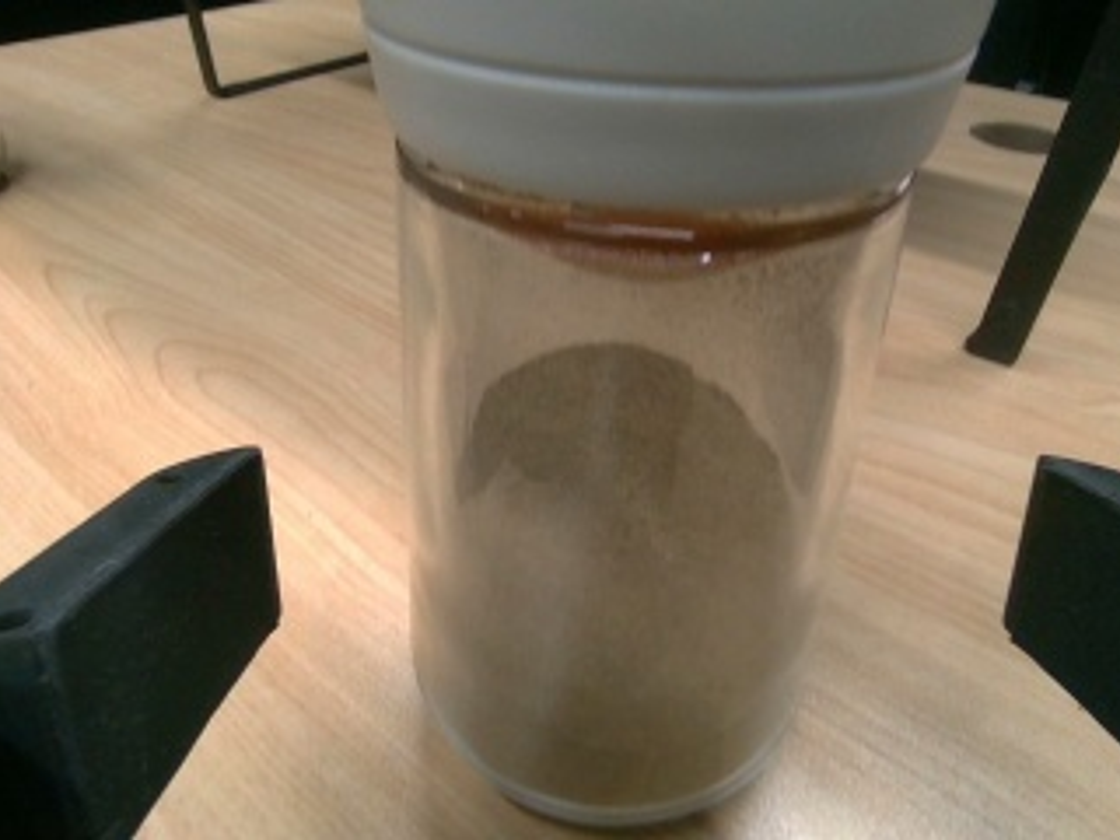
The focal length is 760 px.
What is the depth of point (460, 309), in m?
0.073
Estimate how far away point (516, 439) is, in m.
0.078
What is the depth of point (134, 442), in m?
0.175
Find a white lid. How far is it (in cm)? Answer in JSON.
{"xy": [624, 103], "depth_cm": 5.4}
